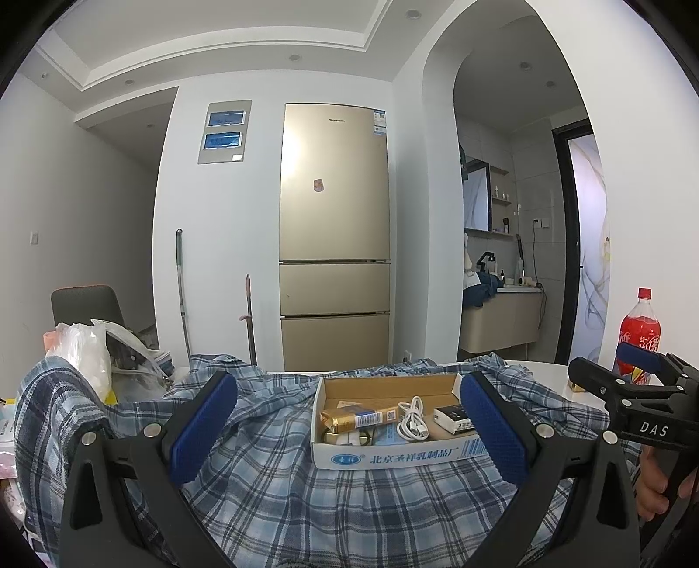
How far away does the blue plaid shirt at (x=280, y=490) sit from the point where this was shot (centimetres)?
Around 21.7 centimetres.
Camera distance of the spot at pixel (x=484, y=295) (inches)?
The spot at pixel (x=484, y=295) sits about 56.4 inches away.
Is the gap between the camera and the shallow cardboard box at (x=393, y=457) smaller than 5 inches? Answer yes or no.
No.
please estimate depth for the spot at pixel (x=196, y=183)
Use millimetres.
Roughly 1450 millimetres from the viewpoint.
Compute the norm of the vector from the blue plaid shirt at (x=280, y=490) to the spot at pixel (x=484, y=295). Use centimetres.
Roughly 150.3 centimetres.
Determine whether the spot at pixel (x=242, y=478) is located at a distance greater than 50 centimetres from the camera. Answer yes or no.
No.
